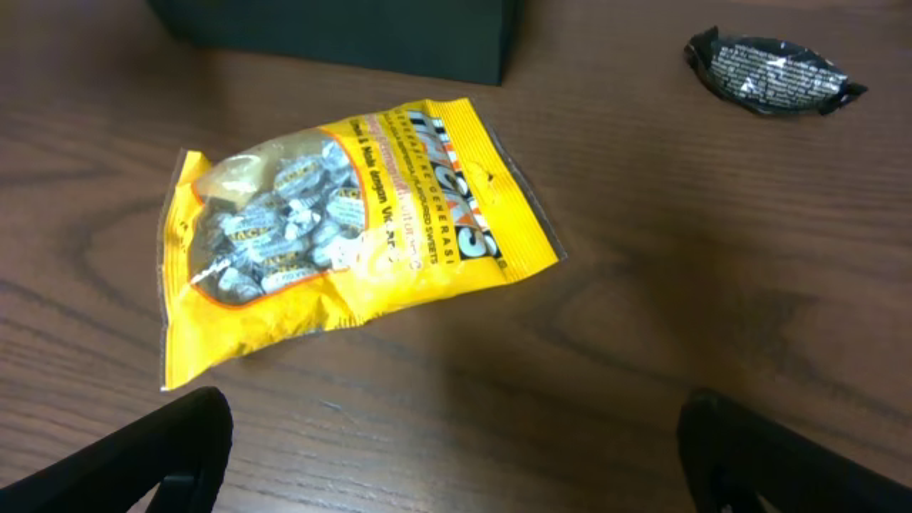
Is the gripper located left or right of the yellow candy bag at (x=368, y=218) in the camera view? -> Right.
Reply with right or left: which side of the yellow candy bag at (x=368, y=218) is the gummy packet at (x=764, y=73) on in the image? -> Right.
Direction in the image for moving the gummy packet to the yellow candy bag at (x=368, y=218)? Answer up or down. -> Down.
